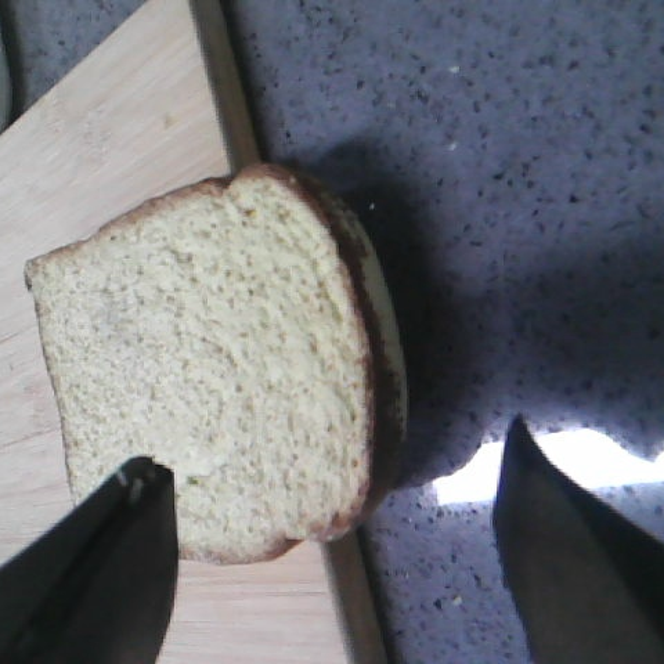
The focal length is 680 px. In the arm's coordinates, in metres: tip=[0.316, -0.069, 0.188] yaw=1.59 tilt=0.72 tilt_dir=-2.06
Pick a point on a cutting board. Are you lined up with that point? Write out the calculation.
Cutting board: pixel (147, 121)
Where the gripper would land, going straight down: (515, 426)
Error right in the image ≈ -0.123 m
Error up in the image ≈ 0.096 m
Image right, in the arm's axes = (cos(yaw), sin(yaw)) = (cos(1.59), sin(1.59)) = (-0.019, 1.000)
Image up, in the arm's axes = (-sin(yaw), cos(yaw)) = (-1.000, -0.019)
Move = error right * image right + error up * image up = -0.123 * (-0.019, 1.000) + 0.096 * (-1.000, -0.019) = (-0.094, -0.125) m
Goal = tip + move = (0.316, -0.069) + (-0.094, -0.125) = (0.222, -0.194) m
Distance to move = sqrt((-0.094)^2 + (-0.125)^2) = 0.156 m
Lined up (within 0.02 m)? 0.156 >= 0.02, so no
